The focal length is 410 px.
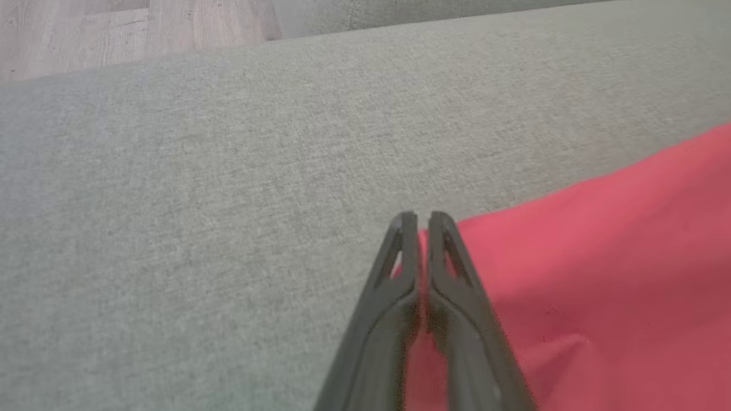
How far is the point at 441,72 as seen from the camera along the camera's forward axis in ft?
0.77

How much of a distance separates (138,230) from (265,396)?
0.277 feet

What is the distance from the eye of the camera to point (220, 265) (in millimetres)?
160

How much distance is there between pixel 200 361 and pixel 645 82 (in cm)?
26.3

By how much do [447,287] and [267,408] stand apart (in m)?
0.08

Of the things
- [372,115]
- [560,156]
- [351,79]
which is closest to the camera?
[560,156]

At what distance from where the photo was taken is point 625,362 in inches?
5.18

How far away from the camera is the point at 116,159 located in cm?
19.8

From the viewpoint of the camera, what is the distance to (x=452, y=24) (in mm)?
275

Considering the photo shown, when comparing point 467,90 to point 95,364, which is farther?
point 467,90

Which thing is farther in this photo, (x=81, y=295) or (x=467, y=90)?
(x=467, y=90)

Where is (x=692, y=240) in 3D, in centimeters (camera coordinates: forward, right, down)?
(14.1, 12.3, 1.4)

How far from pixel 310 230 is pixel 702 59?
27.4 centimetres

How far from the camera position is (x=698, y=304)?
0.452 feet

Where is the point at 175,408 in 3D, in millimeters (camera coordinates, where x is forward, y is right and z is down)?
(132, -56, 61)

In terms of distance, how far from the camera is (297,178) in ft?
0.60

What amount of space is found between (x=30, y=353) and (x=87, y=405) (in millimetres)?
29

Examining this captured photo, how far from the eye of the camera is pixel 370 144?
196mm

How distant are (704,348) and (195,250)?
190 mm

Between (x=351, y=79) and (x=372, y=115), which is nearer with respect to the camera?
(x=372, y=115)

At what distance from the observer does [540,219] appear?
148mm

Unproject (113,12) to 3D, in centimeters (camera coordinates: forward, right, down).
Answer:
(94.8, -54.6, -42.3)

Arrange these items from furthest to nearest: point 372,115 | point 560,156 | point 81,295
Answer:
point 372,115 → point 560,156 → point 81,295
